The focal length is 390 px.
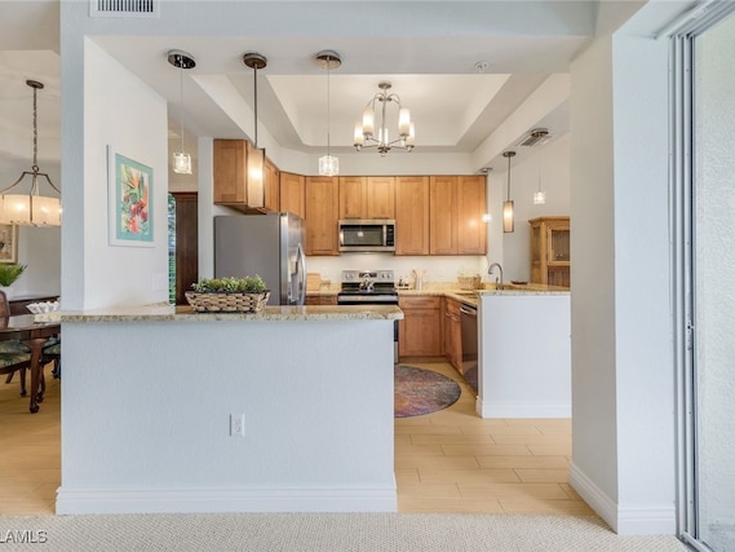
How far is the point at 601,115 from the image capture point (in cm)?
193

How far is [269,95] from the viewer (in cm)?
341

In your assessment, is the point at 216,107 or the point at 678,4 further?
the point at 216,107

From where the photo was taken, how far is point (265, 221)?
3.84 m

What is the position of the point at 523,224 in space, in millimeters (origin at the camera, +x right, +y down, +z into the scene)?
(2423, -801, 5988)

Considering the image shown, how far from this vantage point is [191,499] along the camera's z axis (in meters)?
2.00

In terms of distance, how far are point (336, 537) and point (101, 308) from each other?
5.55 feet

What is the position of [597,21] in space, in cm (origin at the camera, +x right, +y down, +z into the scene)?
(116, -129, 195)

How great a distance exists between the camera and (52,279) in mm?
5927

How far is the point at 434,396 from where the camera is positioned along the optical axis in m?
3.69

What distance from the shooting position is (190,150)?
15.6 feet

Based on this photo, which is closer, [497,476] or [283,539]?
[283,539]

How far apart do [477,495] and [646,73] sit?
230cm

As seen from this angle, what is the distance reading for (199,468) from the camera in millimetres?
2013

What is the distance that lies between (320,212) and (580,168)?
3.57 m

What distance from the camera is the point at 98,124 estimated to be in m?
2.11

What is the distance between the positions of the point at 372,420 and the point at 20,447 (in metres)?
2.53

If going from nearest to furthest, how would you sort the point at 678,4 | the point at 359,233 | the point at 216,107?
the point at 678,4
the point at 216,107
the point at 359,233

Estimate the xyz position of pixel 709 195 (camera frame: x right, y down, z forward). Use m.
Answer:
(1.65, -0.39, 1.86)

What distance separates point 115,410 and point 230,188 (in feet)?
7.45

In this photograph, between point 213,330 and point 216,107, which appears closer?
point 213,330

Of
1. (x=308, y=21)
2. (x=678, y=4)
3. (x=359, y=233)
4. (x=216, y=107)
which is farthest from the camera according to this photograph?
(x=359, y=233)

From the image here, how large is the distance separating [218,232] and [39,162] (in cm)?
375
